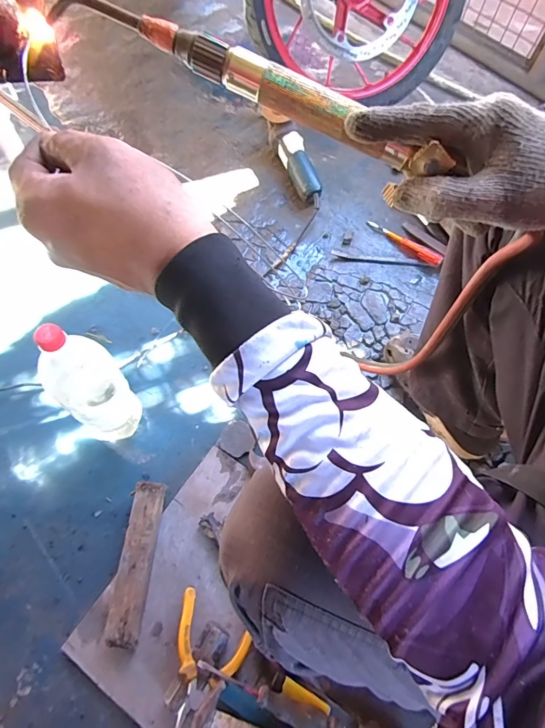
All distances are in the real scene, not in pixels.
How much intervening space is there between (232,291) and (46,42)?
1.050ft

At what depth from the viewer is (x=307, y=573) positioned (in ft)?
0.751

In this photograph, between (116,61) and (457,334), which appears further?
(116,61)

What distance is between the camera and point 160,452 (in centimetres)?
73.9

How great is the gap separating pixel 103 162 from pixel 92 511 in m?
0.635

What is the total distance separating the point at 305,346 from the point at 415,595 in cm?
11.8

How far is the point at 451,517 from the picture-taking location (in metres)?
0.179

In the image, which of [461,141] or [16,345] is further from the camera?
[16,345]

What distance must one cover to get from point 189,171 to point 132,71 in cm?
52.1

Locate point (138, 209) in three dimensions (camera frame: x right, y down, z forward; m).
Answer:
(-0.066, -0.076, 0.198)

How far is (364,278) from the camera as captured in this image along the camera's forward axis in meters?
0.908

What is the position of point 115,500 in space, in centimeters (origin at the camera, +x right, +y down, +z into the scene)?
(-26.9, 23.4, 69.3)

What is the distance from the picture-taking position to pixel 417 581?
168 millimetres

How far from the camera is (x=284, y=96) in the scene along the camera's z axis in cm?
29.5

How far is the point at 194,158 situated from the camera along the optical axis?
3.475 ft

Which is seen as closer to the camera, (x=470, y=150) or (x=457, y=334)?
(x=470, y=150)

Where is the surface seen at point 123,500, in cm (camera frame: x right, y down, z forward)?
(-25.5, 23.3, 69.3)

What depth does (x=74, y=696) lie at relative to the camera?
57.4cm

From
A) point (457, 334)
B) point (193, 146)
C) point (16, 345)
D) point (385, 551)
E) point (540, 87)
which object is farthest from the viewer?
point (540, 87)

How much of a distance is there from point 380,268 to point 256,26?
70.4cm

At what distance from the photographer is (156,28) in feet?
0.951

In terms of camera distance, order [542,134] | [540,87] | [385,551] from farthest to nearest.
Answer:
[540,87]
[542,134]
[385,551]

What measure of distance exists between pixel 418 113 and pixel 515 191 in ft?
0.271
